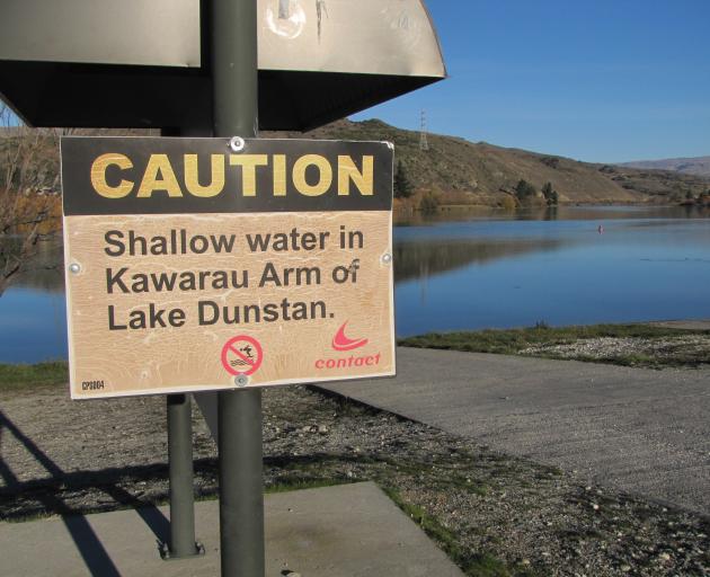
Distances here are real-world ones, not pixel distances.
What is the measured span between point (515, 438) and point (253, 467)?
4553mm

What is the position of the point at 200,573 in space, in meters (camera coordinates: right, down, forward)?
(-0.67, 1.23, 3.42)

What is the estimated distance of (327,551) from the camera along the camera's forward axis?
3623 millimetres

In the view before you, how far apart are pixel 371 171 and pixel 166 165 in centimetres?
51

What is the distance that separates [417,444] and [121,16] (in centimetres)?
453

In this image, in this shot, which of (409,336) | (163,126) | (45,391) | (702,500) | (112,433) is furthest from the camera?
(409,336)

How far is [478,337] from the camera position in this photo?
48.5 ft

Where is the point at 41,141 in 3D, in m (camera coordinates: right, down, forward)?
(-4.64, -2.17, 11.73)

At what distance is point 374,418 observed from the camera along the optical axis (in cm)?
714

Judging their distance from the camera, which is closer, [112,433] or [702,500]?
[702,500]

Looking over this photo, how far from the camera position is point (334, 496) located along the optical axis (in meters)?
4.36

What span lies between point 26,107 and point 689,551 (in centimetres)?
382

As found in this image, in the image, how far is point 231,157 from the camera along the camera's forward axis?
1859mm

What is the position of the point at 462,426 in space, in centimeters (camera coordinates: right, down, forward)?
(90, 115, 662)

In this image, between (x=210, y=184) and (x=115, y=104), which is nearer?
(x=210, y=184)

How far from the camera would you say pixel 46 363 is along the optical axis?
1267 cm

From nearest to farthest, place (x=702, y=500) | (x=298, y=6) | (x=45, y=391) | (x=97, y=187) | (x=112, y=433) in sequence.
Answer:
1. (x=97, y=187)
2. (x=298, y=6)
3. (x=702, y=500)
4. (x=112, y=433)
5. (x=45, y=391)

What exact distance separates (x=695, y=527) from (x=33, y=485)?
421 cm

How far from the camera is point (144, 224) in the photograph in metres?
1.88

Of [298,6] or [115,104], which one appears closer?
[298,6]

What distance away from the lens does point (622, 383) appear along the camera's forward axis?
837 cm

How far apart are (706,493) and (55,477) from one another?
4.37m

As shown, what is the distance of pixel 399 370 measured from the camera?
32.4ft
